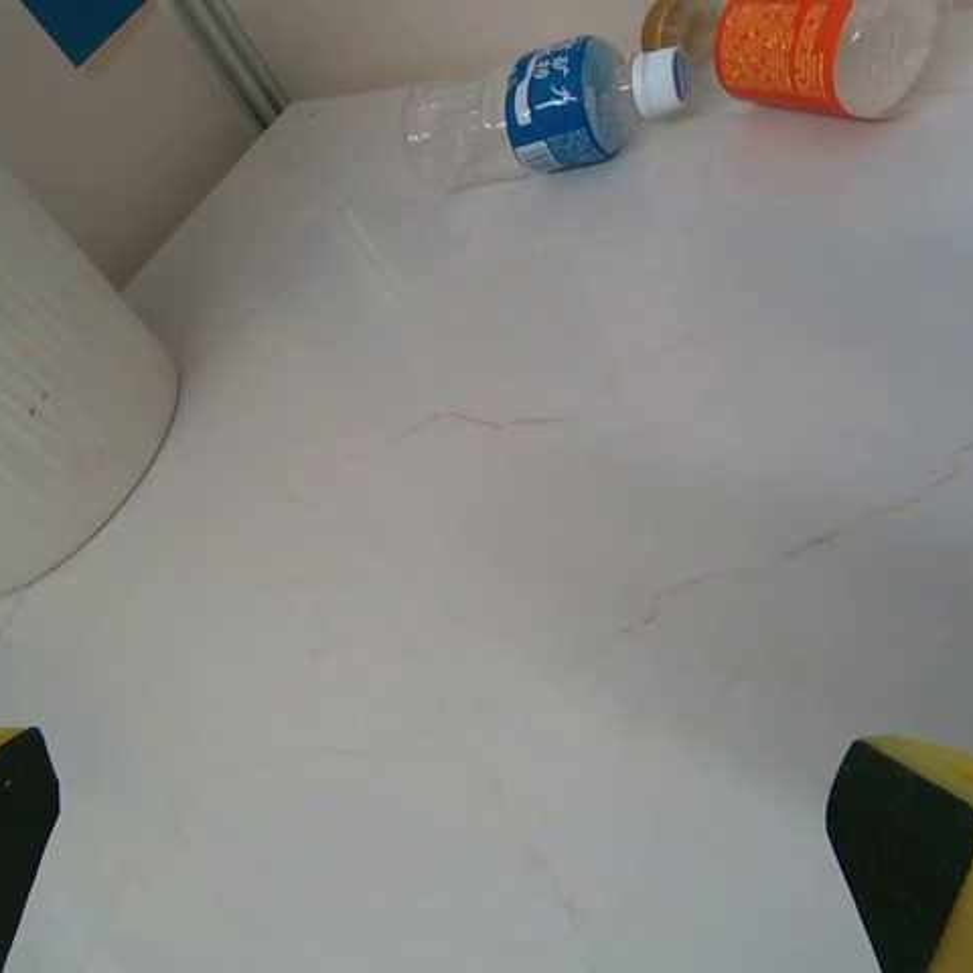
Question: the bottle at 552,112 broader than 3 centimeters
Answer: yes

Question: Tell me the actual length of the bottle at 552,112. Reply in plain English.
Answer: The maximum extent of the bottle at 552,112 is roughly 16.6 centimeters.

